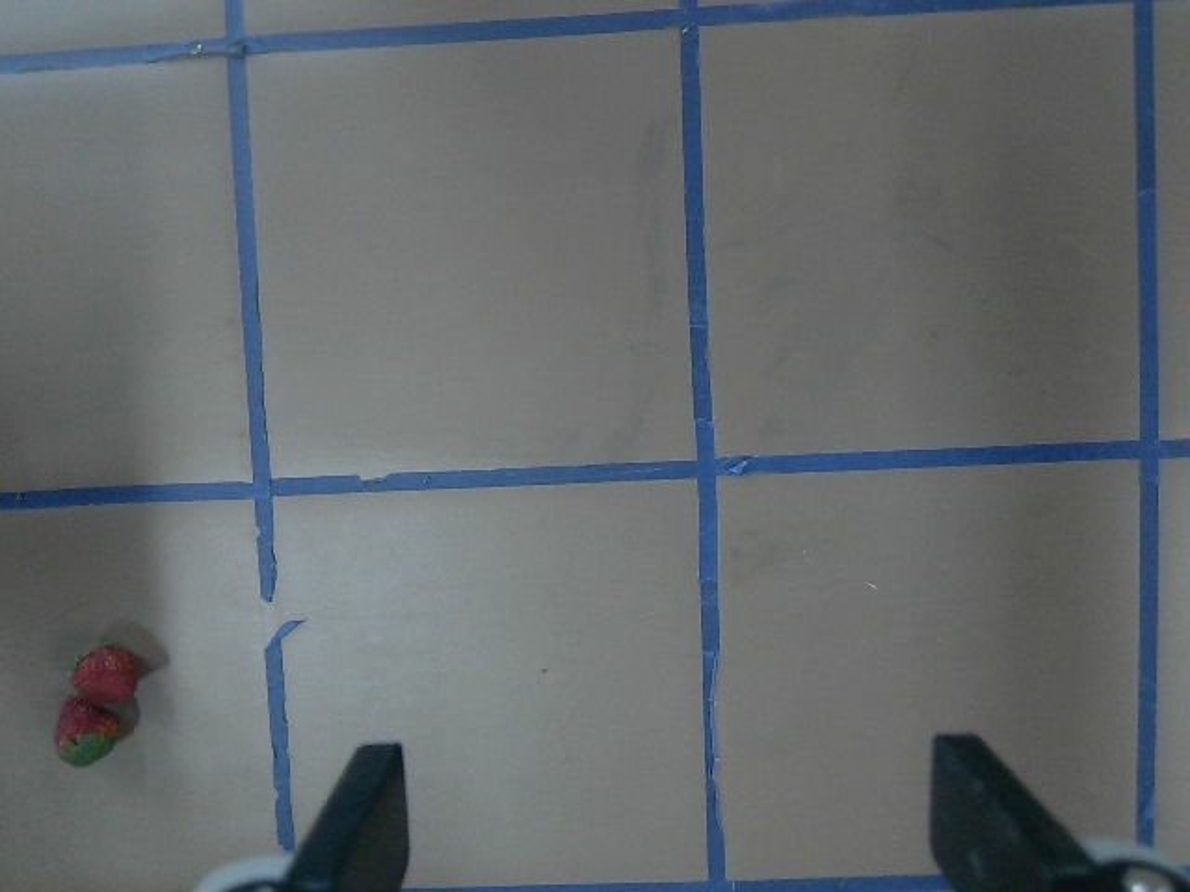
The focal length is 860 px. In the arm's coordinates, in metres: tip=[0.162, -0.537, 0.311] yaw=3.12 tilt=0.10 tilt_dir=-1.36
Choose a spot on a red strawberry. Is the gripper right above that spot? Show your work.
Red strawberry: at (88, 729)
Going straight down, the gripper lands at: (640, 551)
Offset right in the picture ≈ -0.300 m
Offset up in the picture ≈ -0.090 m
Picture right, in the arm's axes = (cos(yaw), sin(yaw)) = (cos(3.12), sin(3.12)) = (-1.000, 0.022)
Picture up, in the arm's axes = (-sin(yaw), cos(yaw)) = (-0.022, -1.000)
Move = offset right * picture right + offset up * picture up = -0.300 * (-1.000, 0.022) + (-0.090) * (-0.022, -1.000) = (0.302, 0.083) m
New position = tip + move = (0.162, -0.537) + (0.302, 0.083) = (0.464, -0.454) m
Distance to move = sqrt(0.302^2 + 0.083^2) = 0.313 m
Lined up (within 0.02 m)? 0.313 >= 0.02, so no
